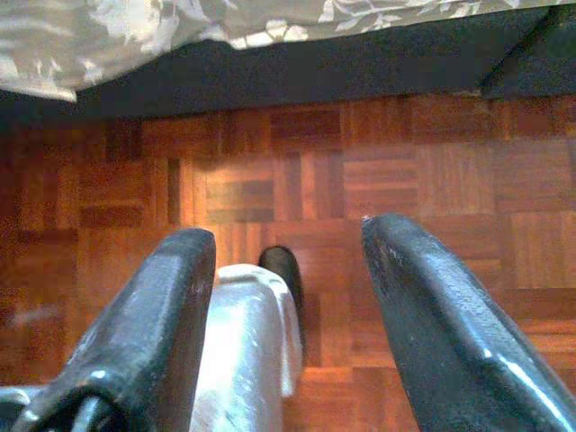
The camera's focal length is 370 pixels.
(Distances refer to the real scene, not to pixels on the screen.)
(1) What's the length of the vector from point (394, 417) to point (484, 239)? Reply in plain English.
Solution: That's roughly 35.1cm.
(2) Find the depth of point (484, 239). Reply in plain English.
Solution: It's 64.5cm away.
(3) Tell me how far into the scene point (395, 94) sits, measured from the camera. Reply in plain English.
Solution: Around 67.2cm.
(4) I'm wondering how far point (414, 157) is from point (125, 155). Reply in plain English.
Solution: That's roughly 55.2cm.
